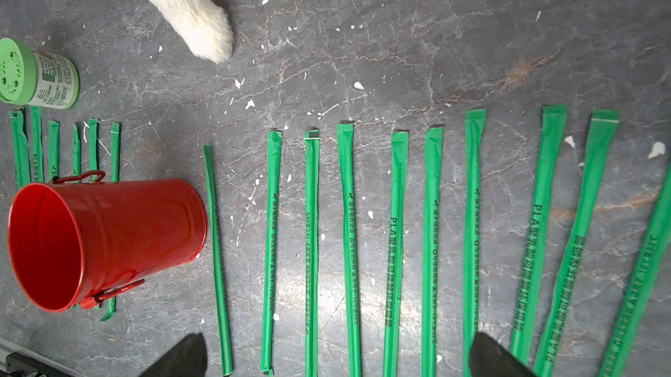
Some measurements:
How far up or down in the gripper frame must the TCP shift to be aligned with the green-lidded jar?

57 millimetres up

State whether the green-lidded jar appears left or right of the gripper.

Left

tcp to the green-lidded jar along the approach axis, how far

266 millimetres

